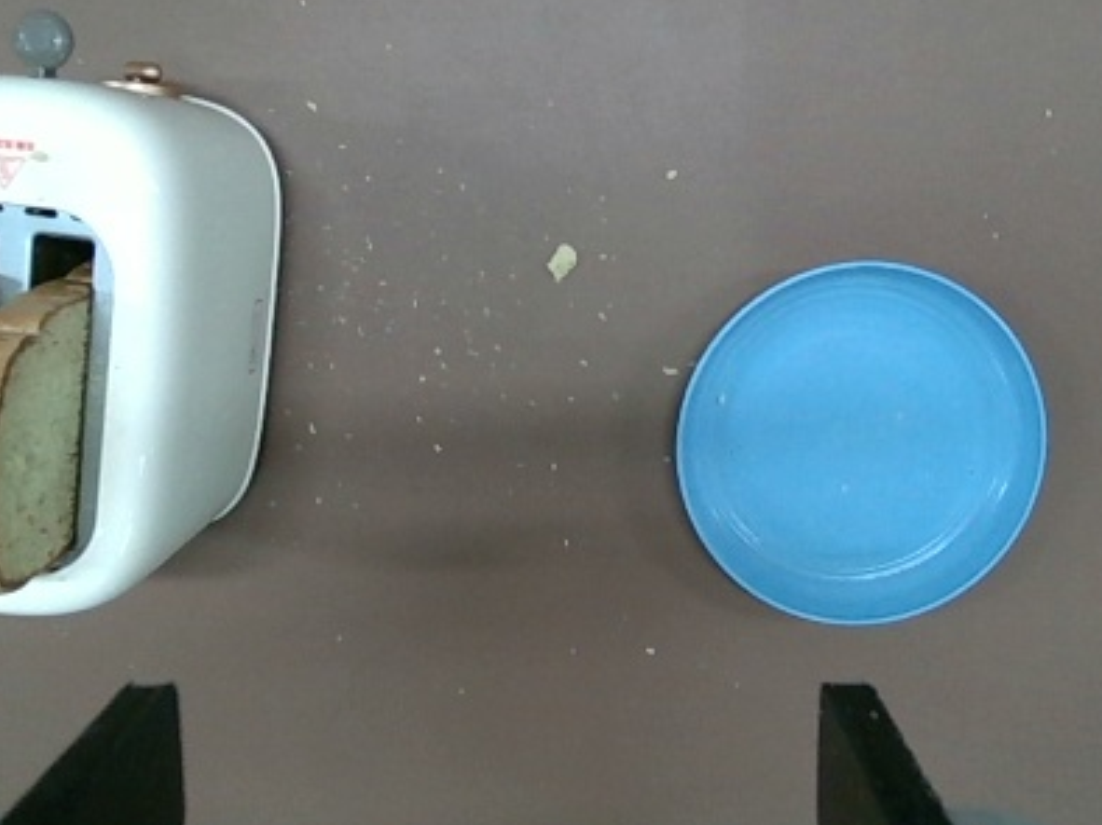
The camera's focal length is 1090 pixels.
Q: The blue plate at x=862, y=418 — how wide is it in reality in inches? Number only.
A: 7.8
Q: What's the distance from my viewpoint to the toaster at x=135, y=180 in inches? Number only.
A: 16.9
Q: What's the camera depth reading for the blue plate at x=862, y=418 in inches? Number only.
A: 23.4
